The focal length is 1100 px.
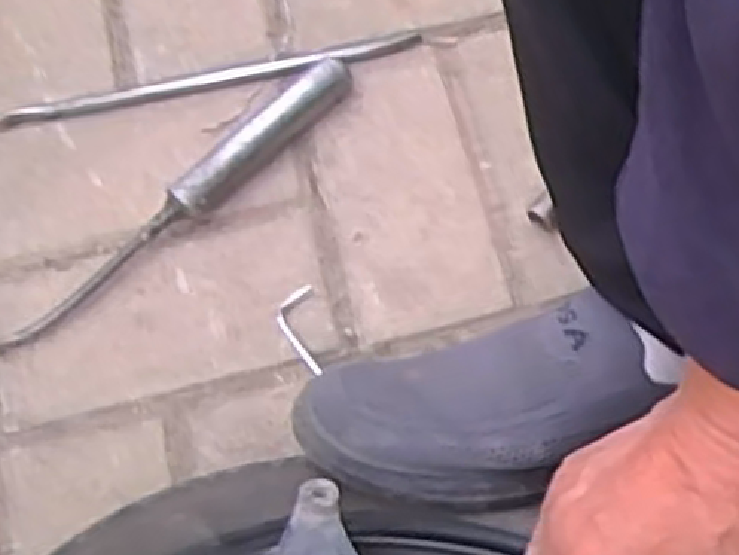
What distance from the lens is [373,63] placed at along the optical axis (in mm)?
705

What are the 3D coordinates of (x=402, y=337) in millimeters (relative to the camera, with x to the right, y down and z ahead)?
(19, 34, 639)

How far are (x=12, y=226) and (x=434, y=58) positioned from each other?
0.278 meters

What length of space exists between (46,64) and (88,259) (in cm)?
14.4

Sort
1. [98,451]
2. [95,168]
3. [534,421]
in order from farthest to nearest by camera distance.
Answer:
[95,168] → [98,451] → [534,421]

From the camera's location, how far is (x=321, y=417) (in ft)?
1.732

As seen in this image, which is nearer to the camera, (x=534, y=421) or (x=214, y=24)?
(x=534, y=421)

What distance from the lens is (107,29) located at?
73.8 centimetres

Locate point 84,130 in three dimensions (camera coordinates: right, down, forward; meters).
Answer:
(-0.177, -0.092, 0.707)

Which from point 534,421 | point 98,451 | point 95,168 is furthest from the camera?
point 95,168

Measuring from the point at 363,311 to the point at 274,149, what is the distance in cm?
11.5

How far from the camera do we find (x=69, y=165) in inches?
27.49

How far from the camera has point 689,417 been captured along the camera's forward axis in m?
0.398

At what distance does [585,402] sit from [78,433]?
0.289 m

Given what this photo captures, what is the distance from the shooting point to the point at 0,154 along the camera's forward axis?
0.703 meters

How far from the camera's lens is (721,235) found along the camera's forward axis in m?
0.330

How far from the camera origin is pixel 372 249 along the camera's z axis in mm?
661

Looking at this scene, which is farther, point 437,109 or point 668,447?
point 437,109

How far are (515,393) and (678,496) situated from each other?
126mm

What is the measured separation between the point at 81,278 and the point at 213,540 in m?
0.208

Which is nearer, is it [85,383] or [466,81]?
[85,383]

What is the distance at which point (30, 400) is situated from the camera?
0.639m

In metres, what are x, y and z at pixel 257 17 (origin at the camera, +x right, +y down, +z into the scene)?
(-0.072, -0.169, 0.724)
